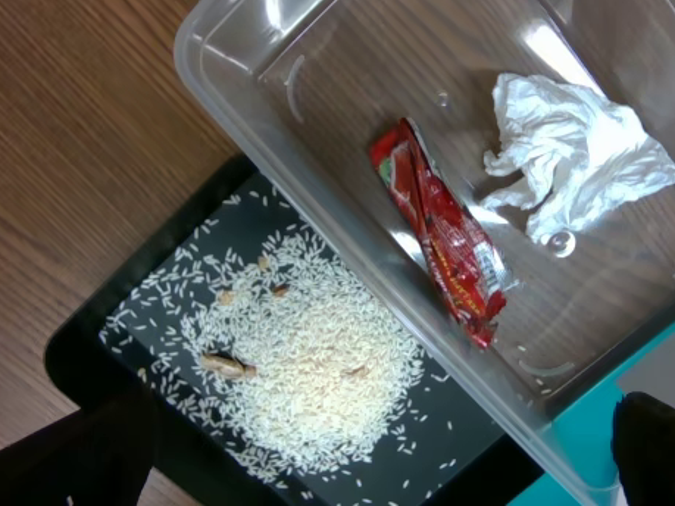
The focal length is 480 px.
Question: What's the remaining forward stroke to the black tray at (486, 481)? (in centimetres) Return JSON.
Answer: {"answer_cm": 15.3}

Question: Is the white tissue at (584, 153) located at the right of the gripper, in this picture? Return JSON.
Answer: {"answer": true}

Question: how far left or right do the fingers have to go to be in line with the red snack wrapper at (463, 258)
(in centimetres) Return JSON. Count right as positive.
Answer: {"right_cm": 4.4}

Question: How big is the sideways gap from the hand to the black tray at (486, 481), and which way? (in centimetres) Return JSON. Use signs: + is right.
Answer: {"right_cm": 6.7}

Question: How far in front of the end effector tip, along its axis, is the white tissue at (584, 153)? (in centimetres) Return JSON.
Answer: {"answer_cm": 17.0}

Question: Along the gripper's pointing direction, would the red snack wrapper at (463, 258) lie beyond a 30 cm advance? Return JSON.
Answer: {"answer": false}

